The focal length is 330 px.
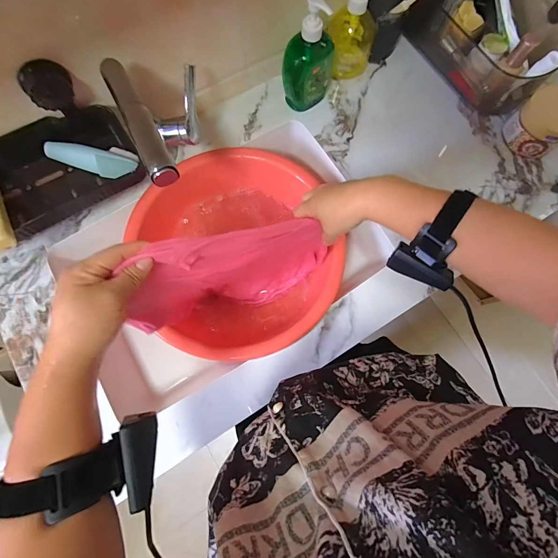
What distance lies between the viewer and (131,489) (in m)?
0.284

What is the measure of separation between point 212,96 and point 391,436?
0.593 metres

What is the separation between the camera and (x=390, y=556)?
0.204 m

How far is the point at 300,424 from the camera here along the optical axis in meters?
0.329

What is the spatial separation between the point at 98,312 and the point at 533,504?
0.318 metres

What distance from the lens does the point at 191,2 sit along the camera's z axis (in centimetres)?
42.1

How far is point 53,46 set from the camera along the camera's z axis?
396 millimetres

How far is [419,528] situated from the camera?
0.632ft

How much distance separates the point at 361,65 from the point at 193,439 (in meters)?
0.723

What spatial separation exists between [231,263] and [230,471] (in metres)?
0.236

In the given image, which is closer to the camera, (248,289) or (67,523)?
(67,523)

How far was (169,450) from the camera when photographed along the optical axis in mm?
495

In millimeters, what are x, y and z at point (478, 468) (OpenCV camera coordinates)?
(130, 122, 218)

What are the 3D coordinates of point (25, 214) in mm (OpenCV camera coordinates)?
(-374, -97, 501)

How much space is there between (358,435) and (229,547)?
0.421 feet

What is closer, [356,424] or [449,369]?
[356,424]

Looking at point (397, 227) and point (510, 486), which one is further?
point (397, 227)

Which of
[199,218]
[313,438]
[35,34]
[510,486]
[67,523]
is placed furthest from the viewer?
[199,218]

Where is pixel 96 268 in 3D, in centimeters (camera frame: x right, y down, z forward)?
(-15.7, -1.0, 29.4)

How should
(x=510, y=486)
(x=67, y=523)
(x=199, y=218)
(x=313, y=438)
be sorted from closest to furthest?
(x=510, y=486), (x=67, y=523), (x=313, y=438), (x=199, y=218)

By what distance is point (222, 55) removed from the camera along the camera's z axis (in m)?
0.534

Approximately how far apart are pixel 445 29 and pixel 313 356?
611 millimetres

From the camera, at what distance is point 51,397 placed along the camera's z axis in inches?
10.28
